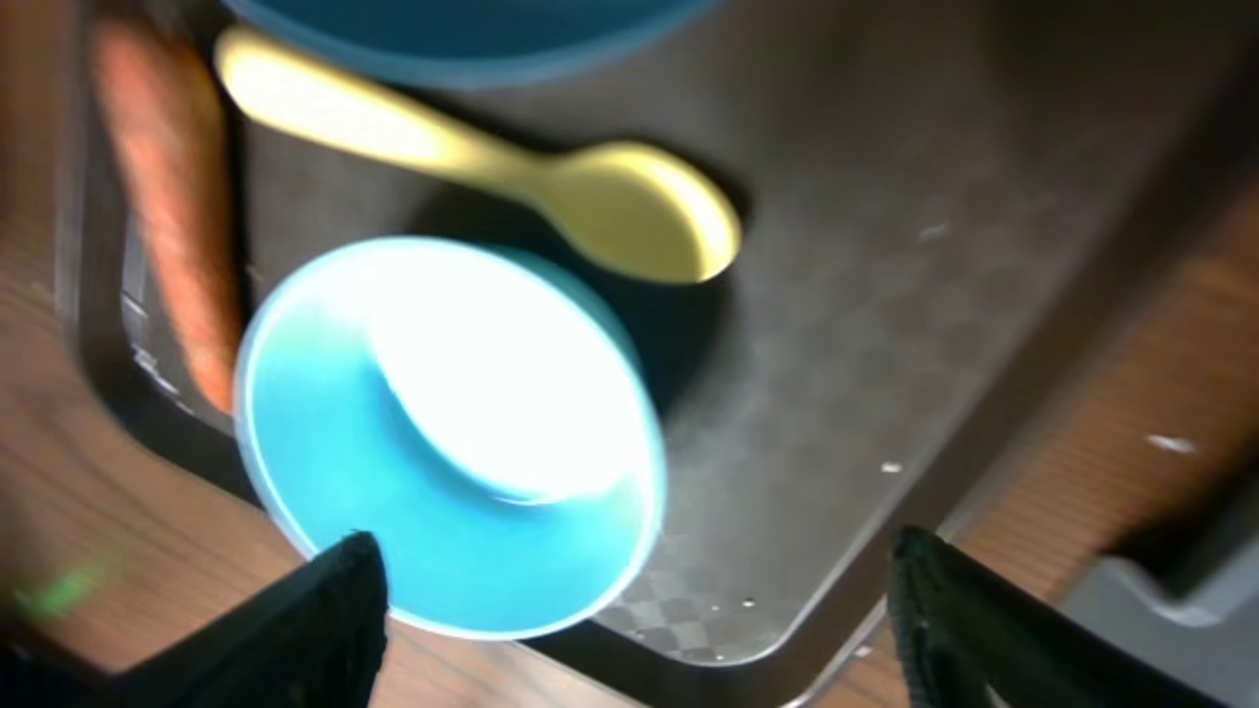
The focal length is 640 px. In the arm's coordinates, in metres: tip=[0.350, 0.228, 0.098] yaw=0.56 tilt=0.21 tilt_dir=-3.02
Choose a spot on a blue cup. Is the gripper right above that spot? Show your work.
Blue cup: at (504, 569)
Spot straight below the gripper: (691, 347)
Error right in the picture ≈ -0.053 m
Error up in the picture ≈ -0.066 m
Picture right, in the arm's axes = (cos(yaw), sin(yaw)) = (cos(0.56), sin(0.56)) = (0.847, 0.531)
Picture up, in the arm's axes = (-sin(yaw), cos(yaw)) = (-0.531, 0.847)
Move = error right × picture right + error up × picture up = -0.053 × (0.847, 0.531) + (-0.066) × (-0.531, 0.847) = (-0.010, -0.084) m
New position = tip + move = (0.350, 0.228) + (-0.010, -0.084) = (0.340, 0.144) m
Length of the move = √((-0.010)² + (-0.084)²) = 0.085 m
Lined up (within 0.02 m)? 0.085 ≥ 0.02, so no
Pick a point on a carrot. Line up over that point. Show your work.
Carrot: at (154, 85)
Spot straight below the gripper: (691, 347)
Error right in the picture ≈ -0.148 m
Error up in the picture ≈ 0.075 m
Picture right, in the arm's axes = (cos(yaw), sin(yaw)) = (cos(0.56), sin(0.56)) = (0.847, 0.531)
Picture up, in the arm's axes = (-sin(yaw), cos(yaw)) = (-0.531, 0.847)
Move = error right × picture right + error up × picture up = -0.148 × (0.847, 0.531) + 0.075 × (-0.531, 0.847) = (-0.165, -0.015) m
New position = tip + move = (0.350, 0.228) + (-0.165, -0.015) = (0.185, 0.213) m
Length of the move = √((-0.165)² + (-0.015)²) = 0.166 m
Lined up to begin with (within 0.02 m)? 0.166 ≥ 0.02, so no
